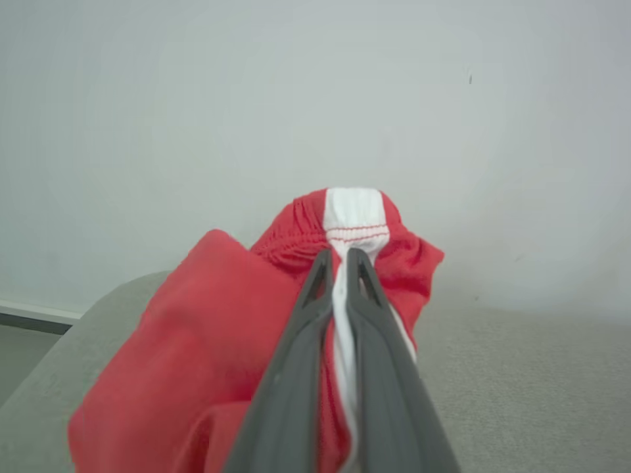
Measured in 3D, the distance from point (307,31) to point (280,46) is 0.03 m.
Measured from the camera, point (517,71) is 0.35 m away.
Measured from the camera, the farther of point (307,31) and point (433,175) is point (433,175).
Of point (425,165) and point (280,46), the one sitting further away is point (425,165).
